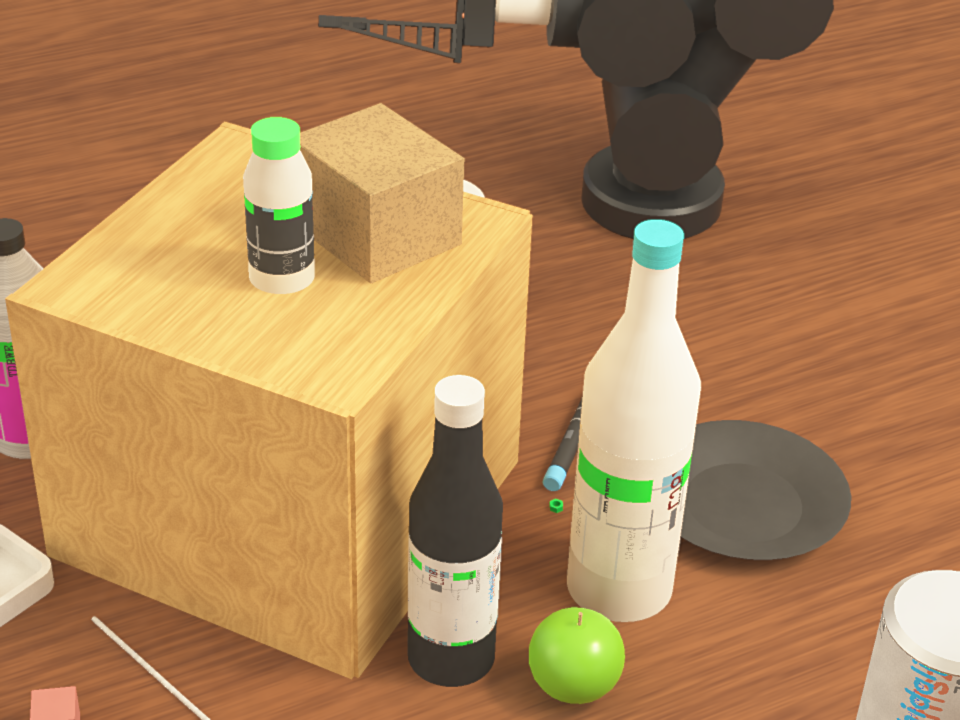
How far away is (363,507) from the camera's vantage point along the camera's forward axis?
3.608 feet

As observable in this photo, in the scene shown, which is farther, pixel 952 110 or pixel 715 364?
pixel 952 110

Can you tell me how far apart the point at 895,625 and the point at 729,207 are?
91.4cm

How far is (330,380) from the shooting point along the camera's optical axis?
3.512ft

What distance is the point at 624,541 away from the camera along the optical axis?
1185 mm

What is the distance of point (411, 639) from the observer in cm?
117.6

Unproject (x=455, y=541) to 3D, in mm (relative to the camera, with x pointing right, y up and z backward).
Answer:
(-15, -113, -1097)

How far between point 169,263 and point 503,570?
32.7 centimetres

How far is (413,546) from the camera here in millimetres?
1122

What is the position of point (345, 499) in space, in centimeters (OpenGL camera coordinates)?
(-8.3, -8.6, -108.3)

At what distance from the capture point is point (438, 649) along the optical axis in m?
1.159

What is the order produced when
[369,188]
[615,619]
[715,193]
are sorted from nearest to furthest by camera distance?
[369,188] < [615,619] < [715,193]

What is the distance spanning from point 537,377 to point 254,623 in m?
0.362

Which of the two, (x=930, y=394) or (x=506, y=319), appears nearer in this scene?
(x=506, y=319)

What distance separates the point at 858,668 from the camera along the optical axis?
1.204 m

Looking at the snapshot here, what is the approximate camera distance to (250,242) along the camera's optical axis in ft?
3.696

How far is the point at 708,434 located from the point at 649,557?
0.661 ft

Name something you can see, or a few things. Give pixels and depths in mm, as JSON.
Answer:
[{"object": "box", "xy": [383, 192], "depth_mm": 1116}, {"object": "bottle", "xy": [635, 444], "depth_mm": 1133}]
